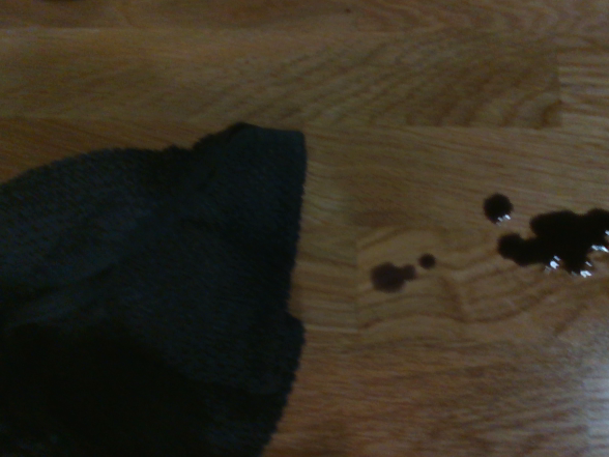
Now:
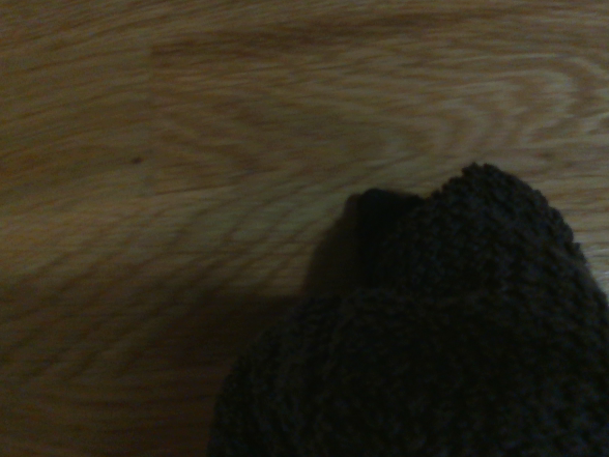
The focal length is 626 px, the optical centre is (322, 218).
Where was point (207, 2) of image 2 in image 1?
out of view
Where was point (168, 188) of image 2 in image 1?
[361, 19]
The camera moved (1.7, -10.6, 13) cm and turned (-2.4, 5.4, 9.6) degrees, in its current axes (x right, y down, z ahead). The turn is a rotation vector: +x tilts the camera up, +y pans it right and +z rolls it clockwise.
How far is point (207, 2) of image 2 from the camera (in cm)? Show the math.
Same point in image 1: out of view, so can't triangulate
Depth ≈ 20.1 cm
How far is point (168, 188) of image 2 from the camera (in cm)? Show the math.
Same point in image 1: (361, 19)
Lens distortion: small
Without the rotation = (361, 19) rotated by (2.4, -5.4, -9.6) degrees = (266, -9)
Parallax in y = -9 − 188 = -197 px
Pixels from centre = -9 − 218 = -227 px
Depth = (focal length × move down − pixels from centre × move ahead) ÷ parallax = (626 × (-10.6) − (-227) × 13) ÷ (-197) = (-6635.6 − (-2951)) ÷ (-197) = -3684.6 ÷ (-197) = 18.7 cm
